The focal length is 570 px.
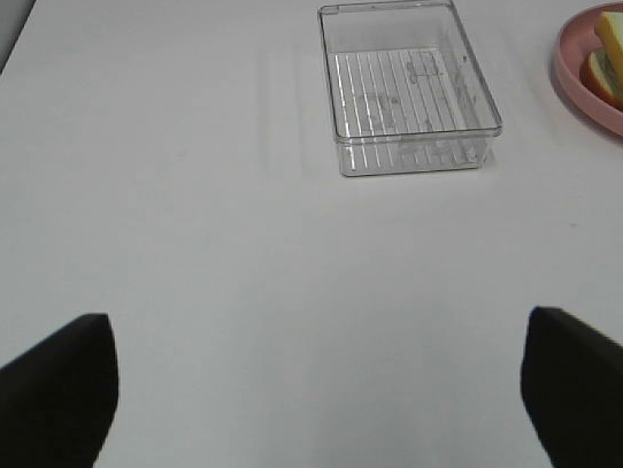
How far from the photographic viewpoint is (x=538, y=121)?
0.51m

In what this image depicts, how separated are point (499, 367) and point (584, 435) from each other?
289 mm

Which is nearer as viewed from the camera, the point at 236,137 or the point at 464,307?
the point at 464,307

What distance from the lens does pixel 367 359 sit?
379 mm

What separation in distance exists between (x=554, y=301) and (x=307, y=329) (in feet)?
0.57

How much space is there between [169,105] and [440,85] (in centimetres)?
26.3

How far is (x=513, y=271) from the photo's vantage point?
418 millimetres

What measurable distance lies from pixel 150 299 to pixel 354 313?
0.478 ft

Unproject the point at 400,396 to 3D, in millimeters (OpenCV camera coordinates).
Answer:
(56, 102, 364)

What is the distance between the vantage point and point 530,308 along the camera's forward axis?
15.73 inches

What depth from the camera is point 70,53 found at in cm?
58.9

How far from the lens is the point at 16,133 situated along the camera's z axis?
0.52m

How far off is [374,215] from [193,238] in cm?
14.3

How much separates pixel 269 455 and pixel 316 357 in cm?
6.7

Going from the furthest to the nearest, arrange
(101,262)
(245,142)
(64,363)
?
1. (245,142)
2. (101,262)
3. (64,363)

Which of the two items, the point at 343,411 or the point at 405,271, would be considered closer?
the point at 343,411

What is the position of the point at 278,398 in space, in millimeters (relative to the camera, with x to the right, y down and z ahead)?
(-21, 103, 365)

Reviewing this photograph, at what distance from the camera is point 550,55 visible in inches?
22.51

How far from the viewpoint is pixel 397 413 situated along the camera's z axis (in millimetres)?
358

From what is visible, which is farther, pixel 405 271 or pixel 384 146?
pixel 384 146

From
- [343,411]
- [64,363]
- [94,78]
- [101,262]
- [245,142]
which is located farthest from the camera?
[94,78]

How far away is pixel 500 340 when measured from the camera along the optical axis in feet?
1.26

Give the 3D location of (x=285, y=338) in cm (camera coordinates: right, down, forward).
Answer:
(-1.7, 7.1, 38.9)
